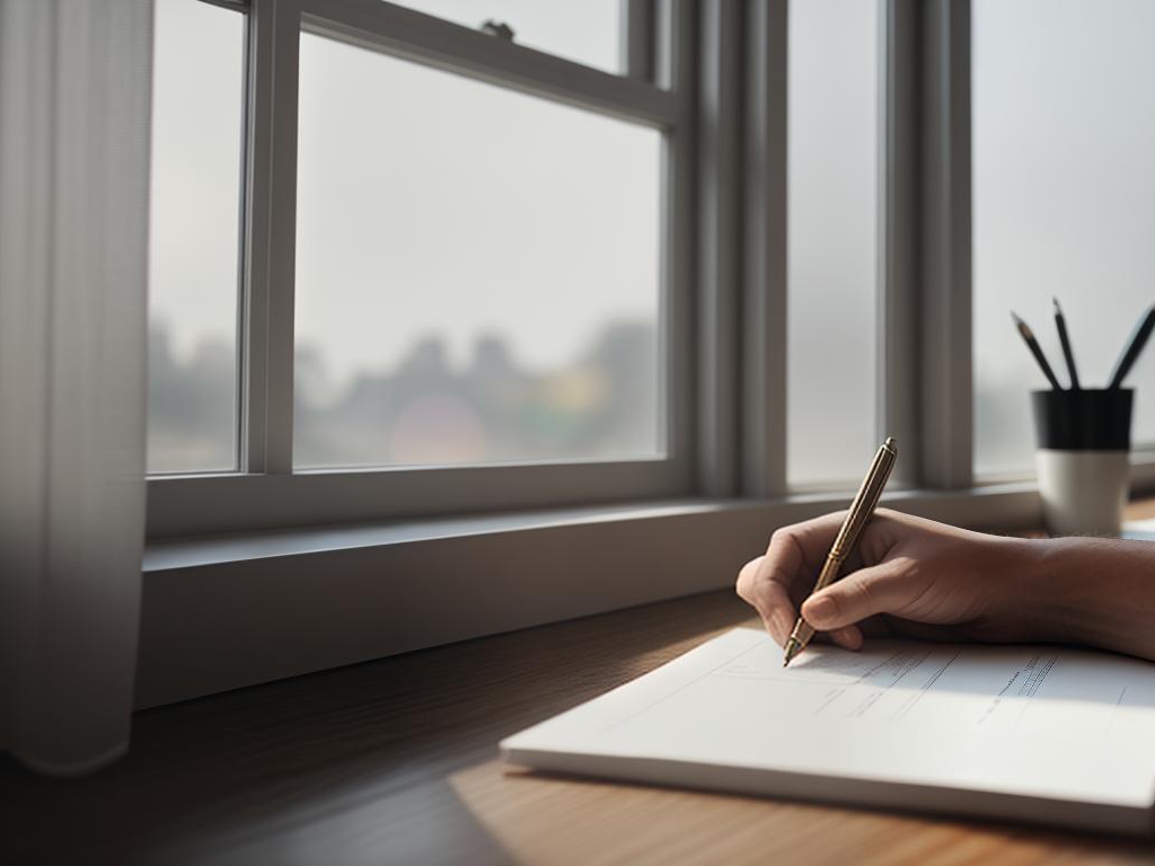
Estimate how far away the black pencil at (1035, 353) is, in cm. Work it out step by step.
Opposite edges: (1012, 310), (1059, 390)
Actual span across the view ≈ 10.8 cm
Span in pixels = √((1059 − 1012)² + (390 − 310)²) = 93 px
Focal length ≈ 960 px
Distance = focal length × actual span / span in pixels = 960 × 10.8 / 93 = 111.5 cm
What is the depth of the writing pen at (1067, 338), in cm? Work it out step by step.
Opposite edges: (1054, 297), (1077, 390)
Actual span across the view ≈ 11.3 cm
Span in pixels = √((1077 − 1054)² + (390 − 297)²) = 96 px
Distance = focal length × actual span / span in pixels = 960 × 11.3 / 96 = 113.0 cm
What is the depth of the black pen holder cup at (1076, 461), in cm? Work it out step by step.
Opposite edges: (1082, 388), (1082, 536)
Actual span across the view ≈ 17.8 cm
Span in pixels = 536 − 388 = 148 px
Distance = focal length × actual span / span in pixels = 960 × 17.8 / 148 = 115.5 cm
